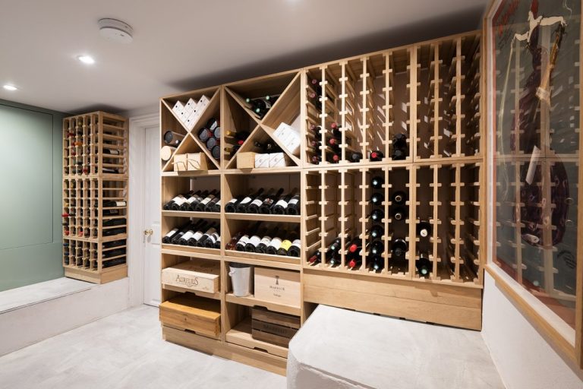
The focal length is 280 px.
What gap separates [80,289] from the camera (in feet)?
9.71

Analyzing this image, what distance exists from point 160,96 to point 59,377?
2.55 meters

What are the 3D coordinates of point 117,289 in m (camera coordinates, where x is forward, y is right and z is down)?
(3.24, -2.03, 1.10)

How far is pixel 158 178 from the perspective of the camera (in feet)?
11.0

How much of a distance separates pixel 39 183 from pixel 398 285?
3921 mm

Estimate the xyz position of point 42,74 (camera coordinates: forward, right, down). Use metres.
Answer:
(2.30, -2.07, -1.00)

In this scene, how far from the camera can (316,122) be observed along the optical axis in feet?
6.87

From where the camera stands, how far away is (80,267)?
10.6 ft

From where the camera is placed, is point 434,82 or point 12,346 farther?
point 12,346

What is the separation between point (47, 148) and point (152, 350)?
267cm

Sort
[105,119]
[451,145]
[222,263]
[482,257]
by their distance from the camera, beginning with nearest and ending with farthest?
1. [482,257]
2. [451,145]
3. [222,263]
4. [105,119]

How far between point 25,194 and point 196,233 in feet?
7.37

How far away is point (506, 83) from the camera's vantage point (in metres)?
1.09

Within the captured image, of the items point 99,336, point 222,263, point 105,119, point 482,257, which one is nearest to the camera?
point 482,257

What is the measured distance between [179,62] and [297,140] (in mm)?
1098

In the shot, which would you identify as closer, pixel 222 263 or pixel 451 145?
pixel 451 145

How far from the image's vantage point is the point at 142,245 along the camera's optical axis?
11.2ft

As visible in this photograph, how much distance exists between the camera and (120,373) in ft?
6.96

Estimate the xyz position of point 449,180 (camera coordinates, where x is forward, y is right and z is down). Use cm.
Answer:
(186, 106, -9)

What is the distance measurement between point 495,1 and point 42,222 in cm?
446

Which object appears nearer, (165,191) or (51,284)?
(165,191)

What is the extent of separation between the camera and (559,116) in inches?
27.8

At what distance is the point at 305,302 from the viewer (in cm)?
195
